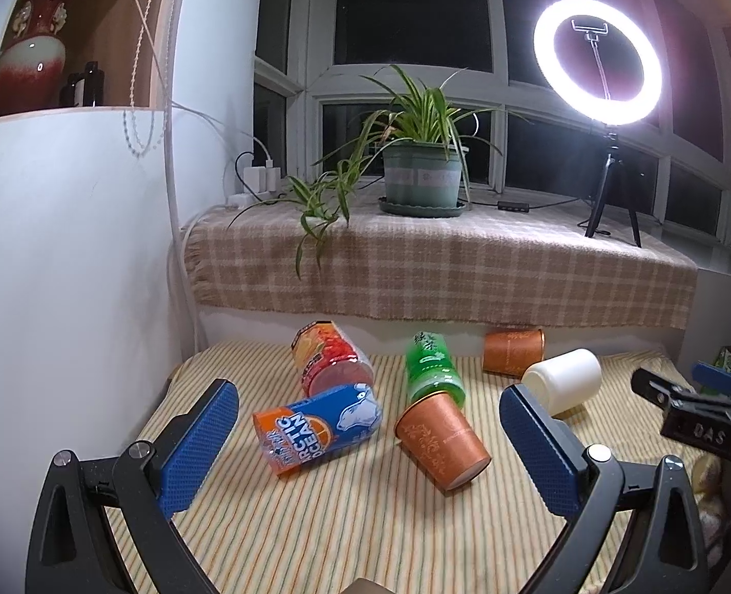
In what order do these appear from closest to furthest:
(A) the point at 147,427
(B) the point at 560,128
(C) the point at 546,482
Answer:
(C) the point at 546,482 → (A) the point at 147,427 → (B) the point at 560,128

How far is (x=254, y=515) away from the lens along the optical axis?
8.72 inches

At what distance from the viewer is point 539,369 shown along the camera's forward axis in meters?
0.323

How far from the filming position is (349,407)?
0.950ft

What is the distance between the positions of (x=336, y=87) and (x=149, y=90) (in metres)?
0.795

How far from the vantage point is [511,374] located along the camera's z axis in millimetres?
397

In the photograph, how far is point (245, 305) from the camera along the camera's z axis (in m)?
0.458

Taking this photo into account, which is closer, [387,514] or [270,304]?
[387,514]

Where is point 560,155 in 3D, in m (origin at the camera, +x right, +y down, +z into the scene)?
(0.748, -0.544, 0.954)

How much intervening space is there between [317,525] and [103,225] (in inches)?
15.91

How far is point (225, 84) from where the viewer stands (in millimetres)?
474

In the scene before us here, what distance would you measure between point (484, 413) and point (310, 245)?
12.19 inches

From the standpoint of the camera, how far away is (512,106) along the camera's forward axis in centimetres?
89.1

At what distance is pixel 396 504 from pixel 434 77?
1.172m

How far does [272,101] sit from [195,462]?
3.415ft

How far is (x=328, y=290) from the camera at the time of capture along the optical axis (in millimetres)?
436

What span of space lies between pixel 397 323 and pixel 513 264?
0.595 feet

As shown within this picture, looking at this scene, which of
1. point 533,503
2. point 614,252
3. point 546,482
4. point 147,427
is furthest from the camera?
point 614,252

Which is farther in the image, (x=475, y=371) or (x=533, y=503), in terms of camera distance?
(x=475, y=371)

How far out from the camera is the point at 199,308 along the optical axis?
1.543 feet

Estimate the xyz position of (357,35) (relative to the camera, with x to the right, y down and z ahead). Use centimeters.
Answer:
(-2.8, -94.9, 85.3)

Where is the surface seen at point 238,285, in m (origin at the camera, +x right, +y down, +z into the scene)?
(-0.190, -0.018, 0.445)

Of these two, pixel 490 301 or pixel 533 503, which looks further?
pixel 490 301
